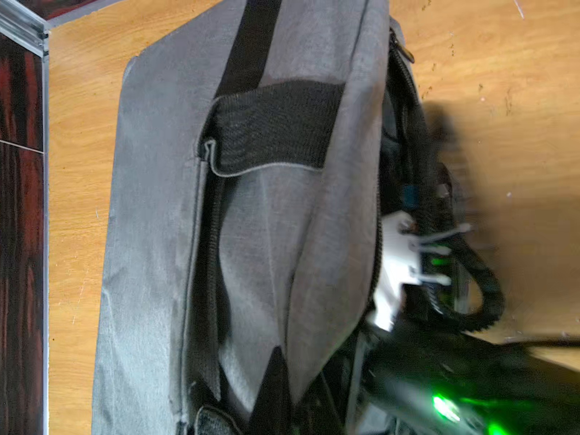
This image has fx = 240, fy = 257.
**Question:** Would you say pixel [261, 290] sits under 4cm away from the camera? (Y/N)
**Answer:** N

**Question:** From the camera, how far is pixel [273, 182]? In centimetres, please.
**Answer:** 9.9cm

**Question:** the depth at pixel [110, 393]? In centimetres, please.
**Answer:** 18.7cm

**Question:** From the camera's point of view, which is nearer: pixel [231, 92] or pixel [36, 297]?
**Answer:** pixel [231, 92]

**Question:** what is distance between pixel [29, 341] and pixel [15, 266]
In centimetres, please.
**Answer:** 11.6cm

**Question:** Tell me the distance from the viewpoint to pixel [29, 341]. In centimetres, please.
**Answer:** 38.1cm

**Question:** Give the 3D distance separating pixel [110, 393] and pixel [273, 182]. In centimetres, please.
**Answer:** 21.6cm

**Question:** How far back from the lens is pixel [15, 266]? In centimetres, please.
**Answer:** 38.7cm

